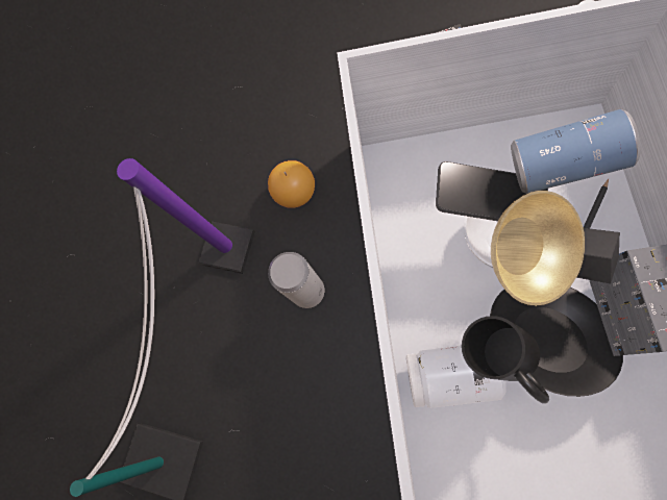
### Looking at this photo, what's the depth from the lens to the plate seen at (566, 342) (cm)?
61.9 centimetres

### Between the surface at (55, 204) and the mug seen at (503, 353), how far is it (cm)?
77.3 centimetres

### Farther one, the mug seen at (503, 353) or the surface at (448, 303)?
The surface at (448, 303)

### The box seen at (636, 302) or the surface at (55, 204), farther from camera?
The surface at (55, 204)

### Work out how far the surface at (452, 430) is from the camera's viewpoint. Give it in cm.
62.9 centimetres

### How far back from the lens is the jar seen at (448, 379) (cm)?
57.8 centimetres

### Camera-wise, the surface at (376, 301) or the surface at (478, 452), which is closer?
The surface at (376, 301)

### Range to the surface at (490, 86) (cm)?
65.2 centimetres

